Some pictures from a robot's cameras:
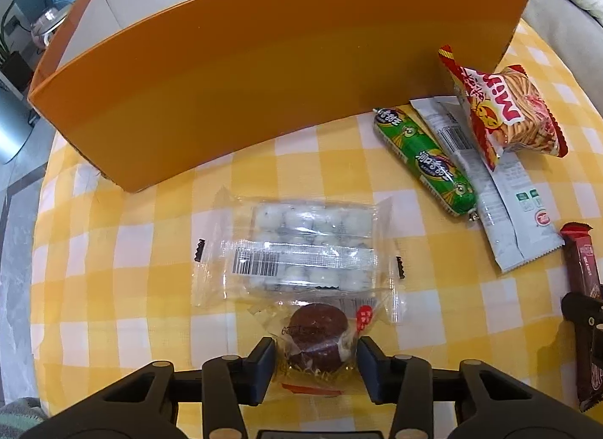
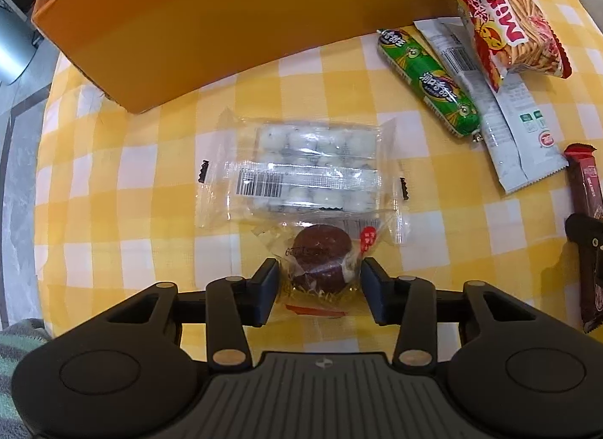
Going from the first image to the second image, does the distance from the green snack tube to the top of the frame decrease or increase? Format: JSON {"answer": "decrease"}
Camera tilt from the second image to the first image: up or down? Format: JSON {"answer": "up"}
